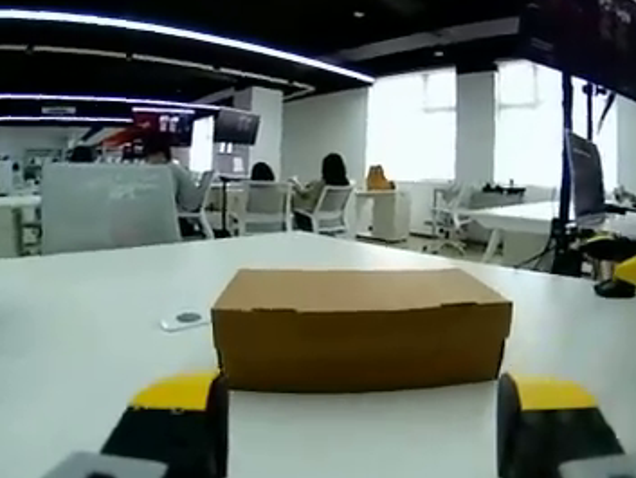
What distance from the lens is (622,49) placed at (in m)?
0.750

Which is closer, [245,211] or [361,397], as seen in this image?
[361,397]

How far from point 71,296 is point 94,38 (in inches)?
185.65

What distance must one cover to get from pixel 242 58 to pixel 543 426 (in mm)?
5862

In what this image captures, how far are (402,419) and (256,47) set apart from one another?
4.756 m

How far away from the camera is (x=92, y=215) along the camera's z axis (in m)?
0.986

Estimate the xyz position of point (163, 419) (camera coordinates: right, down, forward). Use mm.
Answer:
(-40, 46, 83)

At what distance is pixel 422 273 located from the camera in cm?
48.1

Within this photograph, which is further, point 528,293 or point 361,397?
point 528,293

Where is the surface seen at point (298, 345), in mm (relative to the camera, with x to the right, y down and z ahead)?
(-20, 101, 353)

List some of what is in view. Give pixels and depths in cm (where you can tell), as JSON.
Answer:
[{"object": "brown cardboard box", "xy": [361, 327], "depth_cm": 35.0}, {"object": "white table", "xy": [22, 388]}]

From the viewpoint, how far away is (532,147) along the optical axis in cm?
433.0

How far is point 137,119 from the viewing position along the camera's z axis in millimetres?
3128

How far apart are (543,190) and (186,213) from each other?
4173mm

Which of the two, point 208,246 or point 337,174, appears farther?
point 337,174

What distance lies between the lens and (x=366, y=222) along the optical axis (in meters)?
5.393

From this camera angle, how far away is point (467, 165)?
4986 mm

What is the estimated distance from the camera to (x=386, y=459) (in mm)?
266
